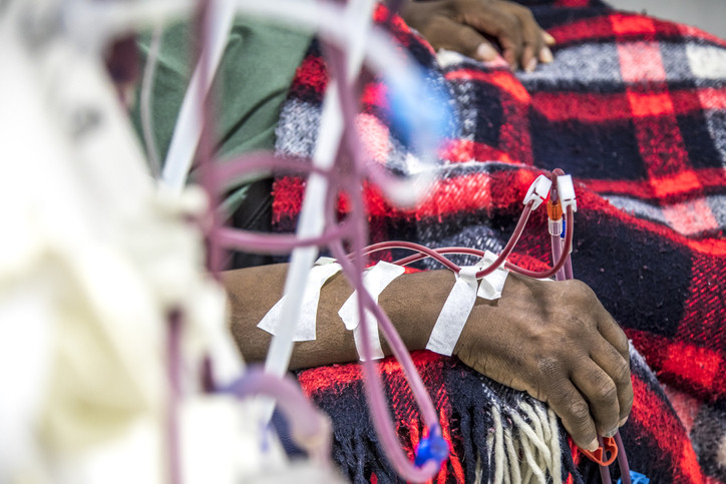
Would you mind estimating how wide the white medical tape at [374, 290] is? Reply in plain English.
About 2.1 cm, judging by the image.
